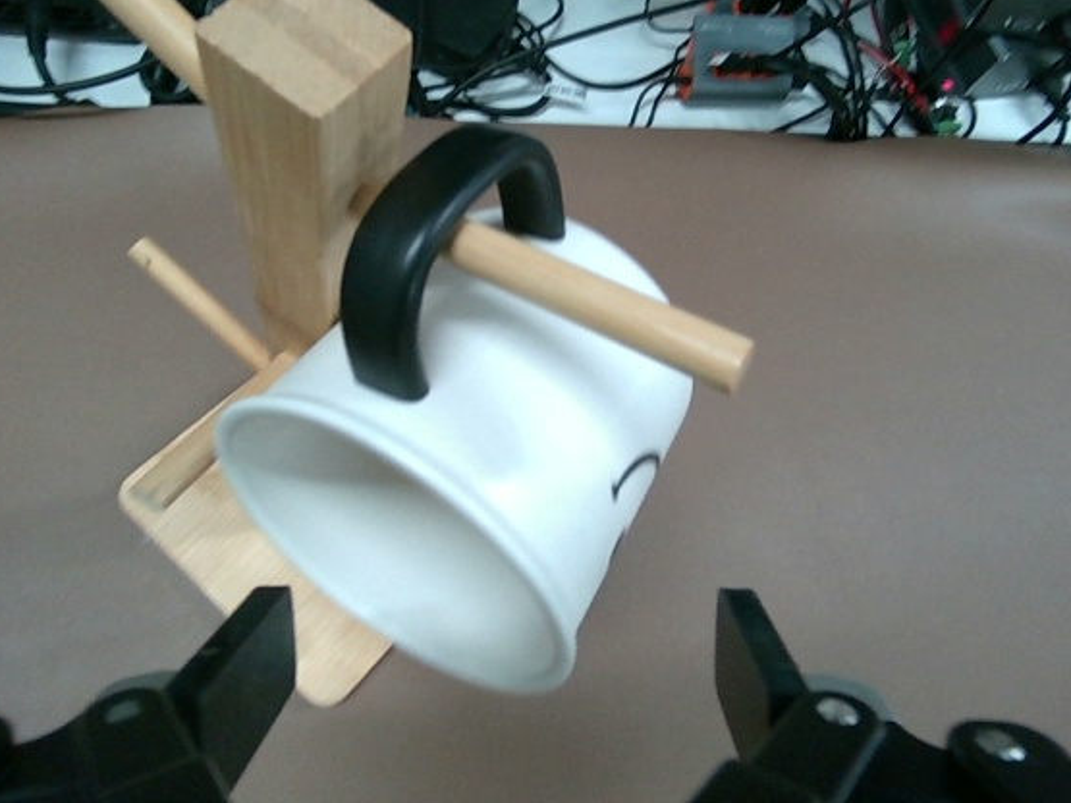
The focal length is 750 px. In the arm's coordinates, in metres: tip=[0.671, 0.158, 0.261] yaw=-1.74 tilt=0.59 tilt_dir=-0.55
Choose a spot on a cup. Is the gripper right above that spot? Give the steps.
Cup: pixel (489, 495)
Spot straight below the gripper: (505, 630)
Gap right in the picture ≈ -0.010 m
Gap up in the picture ≈ 0.020 m
Picture right, in the arm's axes = (cos(yaw), sin(yaw)) = (cos(-1.74), sin(-1.74)) = (-0.168, -0.986)
Picture up, in the arm's axes = (-sin(yaw), cos(yaw)) = (0.986, -0.168)
Move = gap right × picture right + gap up × picture up = -0.010 × (-0.168, -0.986) + 0.020 × (0.986, -0.168) = (0.021, 0.007) m
Target = tip + move = (0.671, 0.158) + (0.021, 0.007) = (0.692, 0.165) m
Length of the move = √(0.021² + 0.007²) = 0.022 m
Lined up (within 0.02 m)? 0.022 ≥ 0.02, so no
